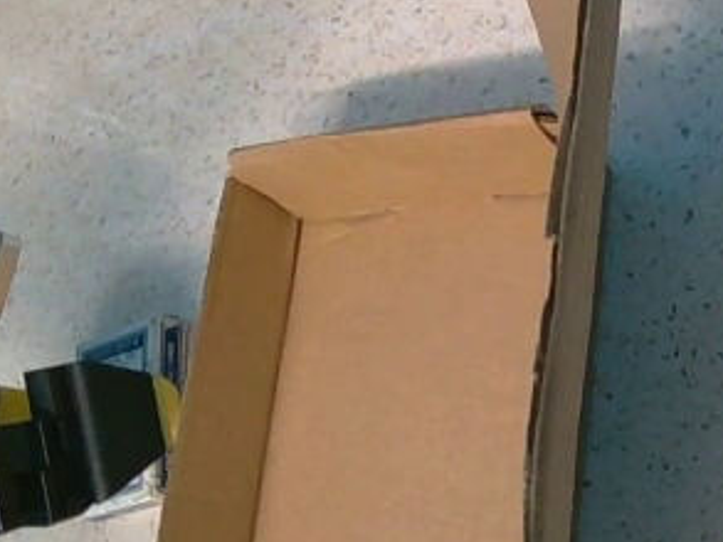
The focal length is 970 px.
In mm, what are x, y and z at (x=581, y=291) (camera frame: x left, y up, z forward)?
(-24, -2, 103)

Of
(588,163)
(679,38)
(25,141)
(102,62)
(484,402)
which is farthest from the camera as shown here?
(25,141)

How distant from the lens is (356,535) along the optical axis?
395 mm

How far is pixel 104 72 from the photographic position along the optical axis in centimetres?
62.7

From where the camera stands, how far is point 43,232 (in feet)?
2.057

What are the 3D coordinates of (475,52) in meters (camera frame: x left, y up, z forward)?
(-0.049, 0.094, 0.415)

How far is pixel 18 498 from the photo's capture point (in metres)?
0.418

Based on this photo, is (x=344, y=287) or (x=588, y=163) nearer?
(x=588, y=163)

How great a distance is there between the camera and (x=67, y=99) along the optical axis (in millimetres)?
650

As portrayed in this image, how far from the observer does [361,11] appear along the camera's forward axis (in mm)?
473

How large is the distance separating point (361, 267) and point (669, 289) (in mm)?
149

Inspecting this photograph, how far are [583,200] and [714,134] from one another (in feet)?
0.819

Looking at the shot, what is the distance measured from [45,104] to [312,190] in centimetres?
31.4

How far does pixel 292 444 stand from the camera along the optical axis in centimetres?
43.1

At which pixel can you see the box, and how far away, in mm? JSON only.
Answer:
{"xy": [388, 405], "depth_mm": 400}

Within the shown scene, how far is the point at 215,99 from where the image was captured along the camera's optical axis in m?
0.538

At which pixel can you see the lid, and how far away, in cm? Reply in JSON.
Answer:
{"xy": [586, 33], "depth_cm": 9.7}

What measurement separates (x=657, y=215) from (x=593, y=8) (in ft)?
0.819
